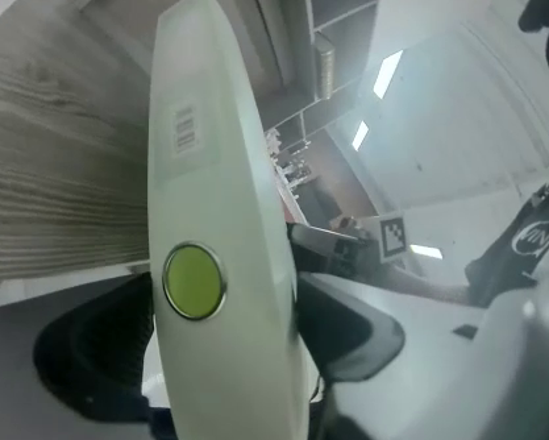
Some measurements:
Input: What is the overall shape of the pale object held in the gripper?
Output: It is long and narrow with a rounded, tapering end.
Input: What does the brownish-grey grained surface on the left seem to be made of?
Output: Wood or a wood-look laminate
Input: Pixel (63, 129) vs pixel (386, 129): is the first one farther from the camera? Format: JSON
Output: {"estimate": false}
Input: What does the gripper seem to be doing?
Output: It seems to be grasping and holding a pale object between its two black fingers.
